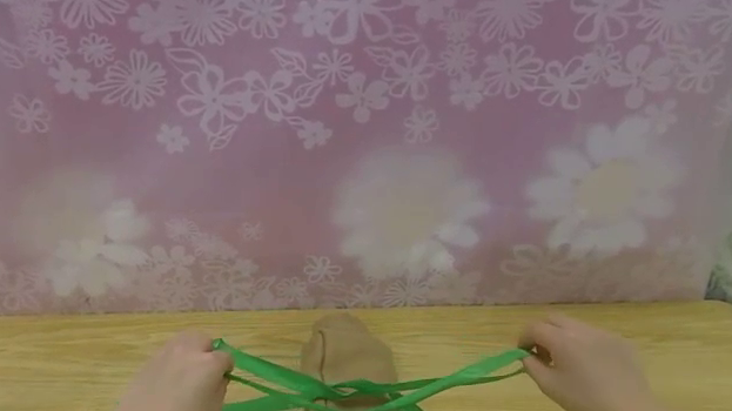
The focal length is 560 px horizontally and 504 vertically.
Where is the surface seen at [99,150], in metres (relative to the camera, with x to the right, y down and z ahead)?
(-0.281, -0.064, 0.590)

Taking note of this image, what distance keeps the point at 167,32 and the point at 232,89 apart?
8.1 cm

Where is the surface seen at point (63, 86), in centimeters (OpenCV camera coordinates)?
(-29.6, -12.8, 55.2)

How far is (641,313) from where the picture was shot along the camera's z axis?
28.41 inches

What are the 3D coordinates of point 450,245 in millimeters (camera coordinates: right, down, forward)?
(102, 54, 684)

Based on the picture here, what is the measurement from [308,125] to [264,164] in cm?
6.7

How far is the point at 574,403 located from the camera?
1.273 ft

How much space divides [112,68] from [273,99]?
15.7 centimetres

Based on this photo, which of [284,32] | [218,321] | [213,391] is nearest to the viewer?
[213,391]

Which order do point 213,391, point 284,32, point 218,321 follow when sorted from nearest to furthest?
point 213,391, point 284,32, point 218,321

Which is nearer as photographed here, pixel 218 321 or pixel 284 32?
pixel 284 32

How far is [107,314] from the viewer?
0.693m

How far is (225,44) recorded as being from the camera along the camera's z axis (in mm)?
565

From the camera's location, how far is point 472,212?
0.666m

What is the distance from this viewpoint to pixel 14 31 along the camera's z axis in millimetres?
524

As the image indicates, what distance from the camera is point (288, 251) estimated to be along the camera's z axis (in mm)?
668

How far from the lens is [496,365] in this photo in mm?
463

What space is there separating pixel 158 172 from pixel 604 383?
48.1cm

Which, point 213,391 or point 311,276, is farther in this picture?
point 311,276

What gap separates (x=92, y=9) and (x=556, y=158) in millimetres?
490

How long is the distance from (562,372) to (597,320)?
1.093ft

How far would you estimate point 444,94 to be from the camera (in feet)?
1.958

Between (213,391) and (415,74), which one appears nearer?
(213,391)
